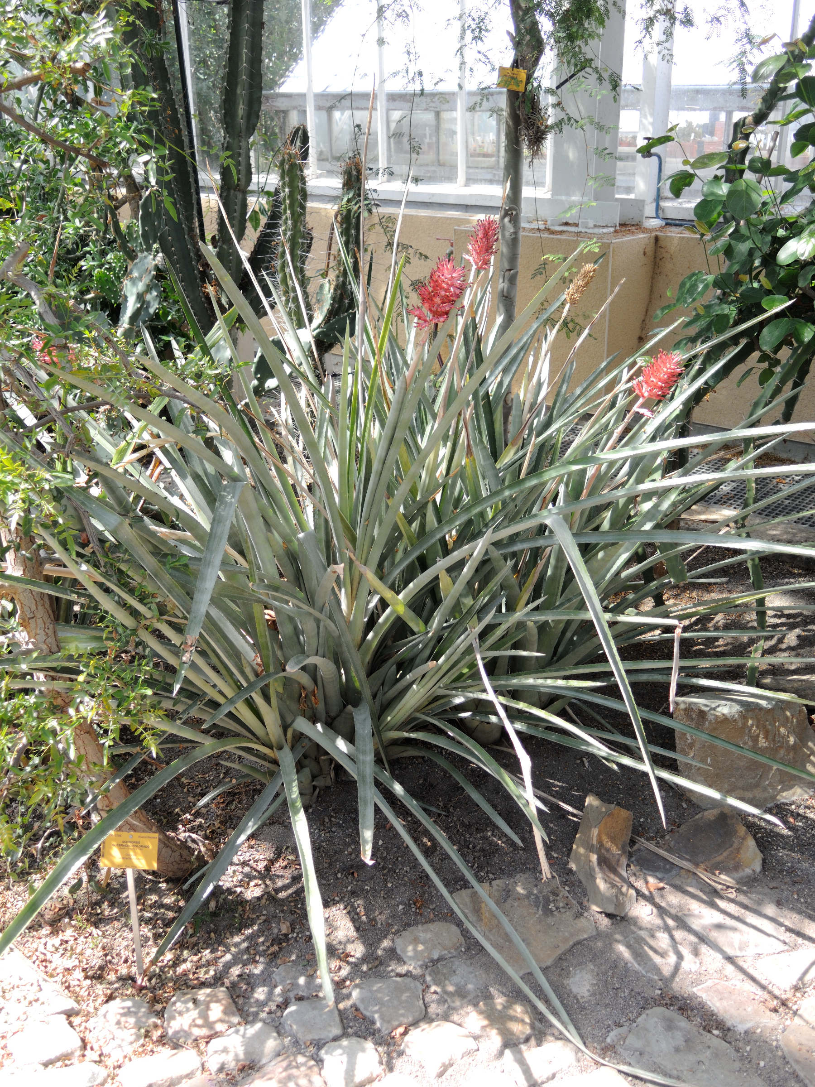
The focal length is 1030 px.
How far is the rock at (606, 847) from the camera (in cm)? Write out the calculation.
Edge pixels: (593, 794), (599, 910)
Actual span ≈ 24.6 cm
Span in pixels = √((599 − 593)² + (910 − 794)²) = 116 px
Depth = focal length × actual span / span in pixels = 1030 × 24.6 / 116 = 218.4 cm
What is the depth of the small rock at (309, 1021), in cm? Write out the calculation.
Edge pixels: (282, 1021), (340, 1021)
Actual span ≈ 10.4 cm
Span in pixels = 340 − 282 = 58 px
Depth = focal length × actual span / span in pixels = 1030 × 10.4 / 58 = 184.7 cm
